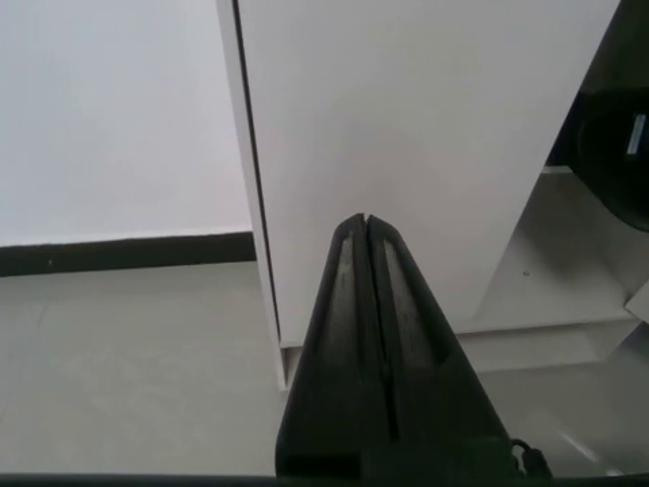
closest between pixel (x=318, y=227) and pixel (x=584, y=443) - pixel (x=318, y=227)
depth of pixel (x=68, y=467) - 60.9 centimeters
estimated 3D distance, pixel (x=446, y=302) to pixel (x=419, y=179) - 21.0 centimeters
